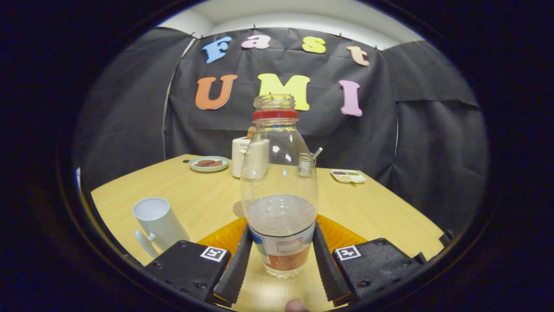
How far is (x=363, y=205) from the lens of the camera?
357 millimetres

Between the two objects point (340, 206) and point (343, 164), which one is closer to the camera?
point (340, 206)

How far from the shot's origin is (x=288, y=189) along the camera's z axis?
93 millimetres

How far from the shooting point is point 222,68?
79.2 cm

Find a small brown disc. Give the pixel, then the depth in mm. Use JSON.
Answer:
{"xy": [236, 209], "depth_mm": 324}

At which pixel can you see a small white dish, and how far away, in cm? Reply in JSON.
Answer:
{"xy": [348, 176], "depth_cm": 57.6}

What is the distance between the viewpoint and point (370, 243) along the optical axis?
0.216 feet

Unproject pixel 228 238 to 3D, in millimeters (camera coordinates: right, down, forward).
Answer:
(-42, 71, 91)

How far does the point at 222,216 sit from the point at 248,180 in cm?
25.9

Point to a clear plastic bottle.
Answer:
(279, 182)

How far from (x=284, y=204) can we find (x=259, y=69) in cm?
105.0

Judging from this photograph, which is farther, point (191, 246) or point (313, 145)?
point (313, 145)

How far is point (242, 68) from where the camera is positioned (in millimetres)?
788

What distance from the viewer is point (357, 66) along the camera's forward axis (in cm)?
71.8

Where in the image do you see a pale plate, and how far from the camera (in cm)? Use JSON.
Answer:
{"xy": [209, 169], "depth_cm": 55.7}

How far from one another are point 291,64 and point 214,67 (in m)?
0.616

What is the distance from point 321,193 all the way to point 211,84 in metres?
1.076

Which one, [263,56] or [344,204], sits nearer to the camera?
[344,204]

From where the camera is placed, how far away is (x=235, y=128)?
0.841 meters

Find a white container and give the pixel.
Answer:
(240, 157)

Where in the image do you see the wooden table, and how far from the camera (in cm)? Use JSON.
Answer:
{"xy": [389, 207], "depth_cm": 32.8}

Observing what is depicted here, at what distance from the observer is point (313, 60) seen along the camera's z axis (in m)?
0.754

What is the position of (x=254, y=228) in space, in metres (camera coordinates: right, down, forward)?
(-0.021, 0.060, 0.099)
